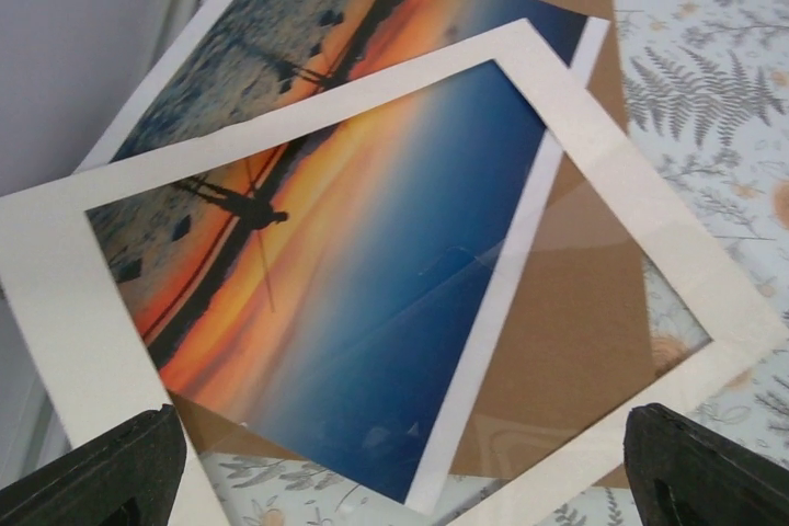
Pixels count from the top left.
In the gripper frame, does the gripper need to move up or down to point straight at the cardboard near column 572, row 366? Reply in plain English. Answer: It's down in the gripper's frame.
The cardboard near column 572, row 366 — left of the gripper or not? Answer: no
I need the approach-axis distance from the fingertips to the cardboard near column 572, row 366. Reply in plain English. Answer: 16.6 centimeters along the approach axis.
